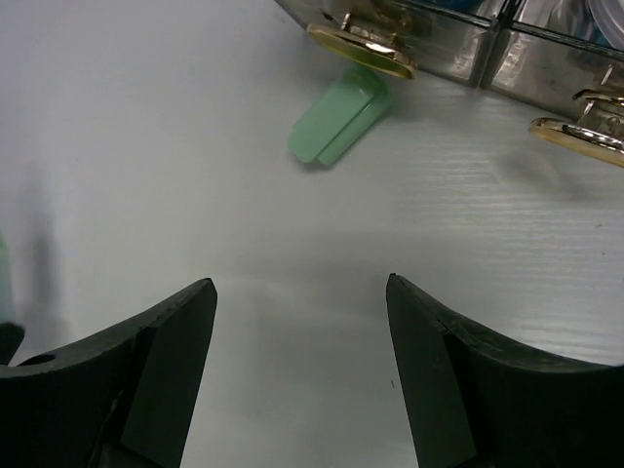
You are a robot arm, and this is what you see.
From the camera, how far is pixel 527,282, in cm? 15.7 centimetres.
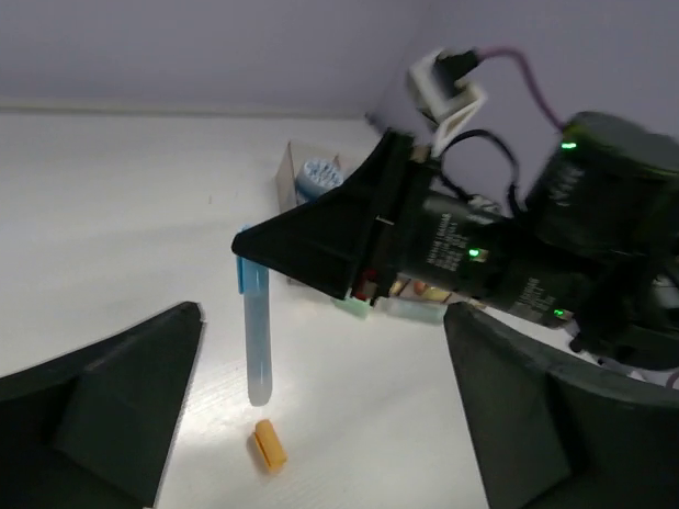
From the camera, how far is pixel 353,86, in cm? 88.2 centimetres.
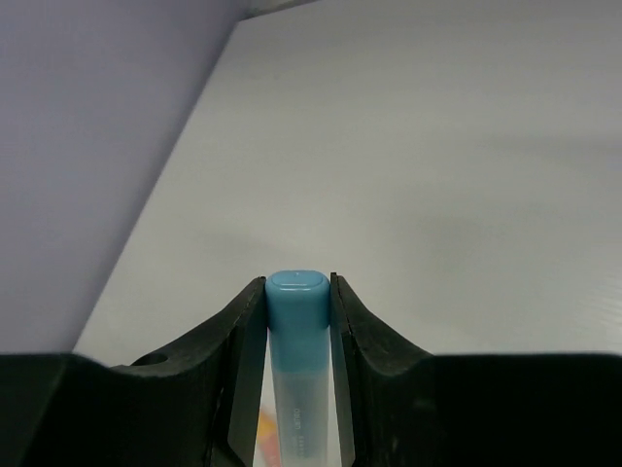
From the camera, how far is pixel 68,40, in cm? 53.6 centimetres.
